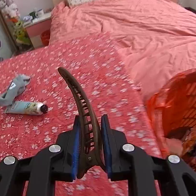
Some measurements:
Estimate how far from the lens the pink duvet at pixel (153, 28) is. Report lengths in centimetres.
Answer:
~93.8cm
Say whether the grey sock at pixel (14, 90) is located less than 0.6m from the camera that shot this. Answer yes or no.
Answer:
yes
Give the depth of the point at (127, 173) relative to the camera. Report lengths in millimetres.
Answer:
~65mm
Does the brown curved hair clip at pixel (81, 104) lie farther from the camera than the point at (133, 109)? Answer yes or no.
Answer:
no
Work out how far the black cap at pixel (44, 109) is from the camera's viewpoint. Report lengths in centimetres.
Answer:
~25.9cm
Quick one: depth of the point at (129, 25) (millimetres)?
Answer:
~1027mm
